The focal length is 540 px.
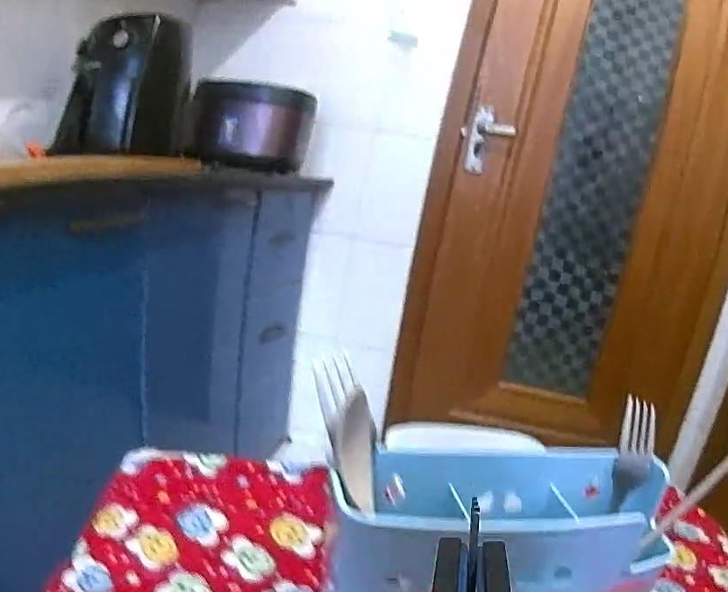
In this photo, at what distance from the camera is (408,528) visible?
199 mm

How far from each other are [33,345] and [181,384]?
0.404 meters

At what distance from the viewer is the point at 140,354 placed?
780 mm

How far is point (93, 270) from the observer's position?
2.079 ft

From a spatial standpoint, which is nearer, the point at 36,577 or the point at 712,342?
the point at 36,577

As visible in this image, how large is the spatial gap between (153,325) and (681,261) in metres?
1.286

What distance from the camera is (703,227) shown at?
1267 mm

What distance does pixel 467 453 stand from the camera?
0.267 metres

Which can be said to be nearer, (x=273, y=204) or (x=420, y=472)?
(x=420, y=472)

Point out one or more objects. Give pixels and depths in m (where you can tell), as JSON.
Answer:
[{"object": "blue counter", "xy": [5, 357]}, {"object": "light blue utensil box", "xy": [558, 556], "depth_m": 0.211}, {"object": "wooden door", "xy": [601, 162], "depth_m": 1.309}]

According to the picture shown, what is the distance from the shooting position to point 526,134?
1328mm

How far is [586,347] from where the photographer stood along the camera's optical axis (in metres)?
1.401

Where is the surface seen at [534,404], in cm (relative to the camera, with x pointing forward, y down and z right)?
(144.7, 30.0, 47.8)

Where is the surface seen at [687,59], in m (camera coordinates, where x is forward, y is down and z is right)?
(1.197, -0.703, 0.817)

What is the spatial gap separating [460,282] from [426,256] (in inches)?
4.47

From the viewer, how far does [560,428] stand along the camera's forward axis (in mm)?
1444

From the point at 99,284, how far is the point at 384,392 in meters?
1.048

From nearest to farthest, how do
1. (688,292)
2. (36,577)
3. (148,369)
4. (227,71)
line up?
(36,577) < (148,369) < (688,292) < (227,71)
